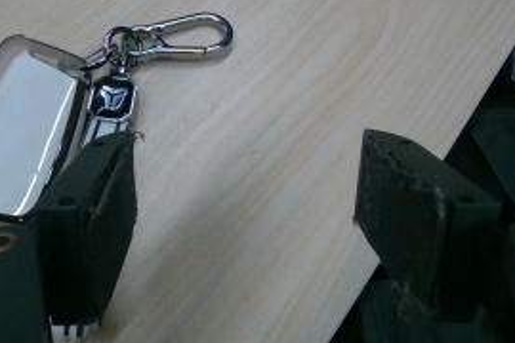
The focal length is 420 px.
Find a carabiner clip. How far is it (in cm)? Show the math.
Position in the image: (151, 31)
Opposite edges: (141, 38), (232, 33)
Size in the image = sqrt((232 - 141)^2 + (38 - 33)^2) = 91 px
Real size: about 3.8 cm
Depth = focal length * real size / size in the image = 420 * 3.8 / 91 = 17.5 cm
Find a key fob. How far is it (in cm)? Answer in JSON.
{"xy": [12, 136], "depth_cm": 13.8}
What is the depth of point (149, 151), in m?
0.151
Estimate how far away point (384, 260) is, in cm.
8.8
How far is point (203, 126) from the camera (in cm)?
15.7
